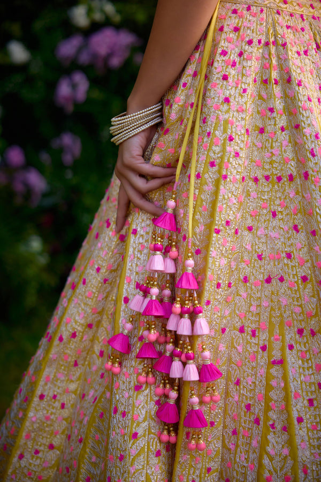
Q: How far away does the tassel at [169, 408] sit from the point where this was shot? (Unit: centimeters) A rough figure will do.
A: I'd say 69 centimeters.
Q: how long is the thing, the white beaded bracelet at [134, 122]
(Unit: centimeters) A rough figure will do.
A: Maybe 7 centimeters.
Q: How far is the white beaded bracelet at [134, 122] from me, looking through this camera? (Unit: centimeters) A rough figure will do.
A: Roughly 76 centimeters from the viewpoint.
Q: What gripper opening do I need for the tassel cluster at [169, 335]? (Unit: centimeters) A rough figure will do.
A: 12 centimeters wide.
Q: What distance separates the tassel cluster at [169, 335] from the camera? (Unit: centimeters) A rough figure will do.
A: The depth is 72 centimeters.
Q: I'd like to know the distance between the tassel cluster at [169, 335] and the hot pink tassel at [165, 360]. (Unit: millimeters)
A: Estimated: 32 millimeters.
